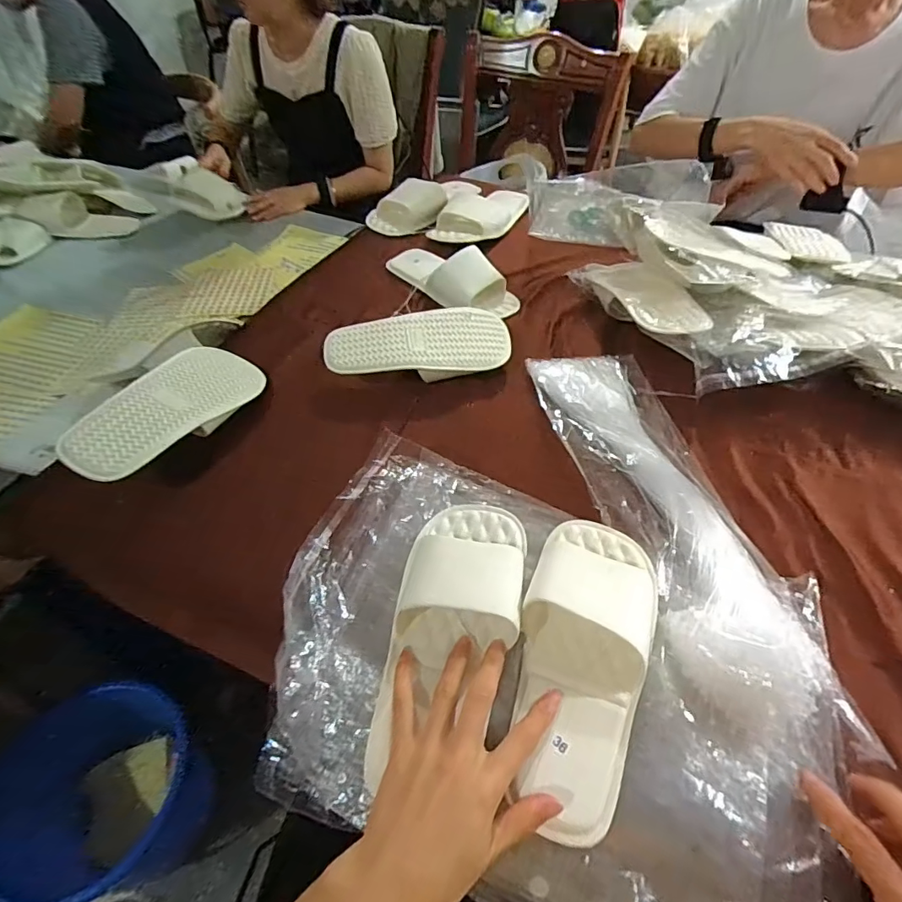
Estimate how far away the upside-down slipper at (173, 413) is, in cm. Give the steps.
Edges: (71, 471), (246, 359)
True size across the line of sight ≈ 22.0 cm
Size in the image = √((246 - 71)² + (471 - 359)²) = 208 px
Focal length ≈ 490 px
Depth = focal length · true size / size in the image = 490 · 22.0 / 208 = 51.8 cm
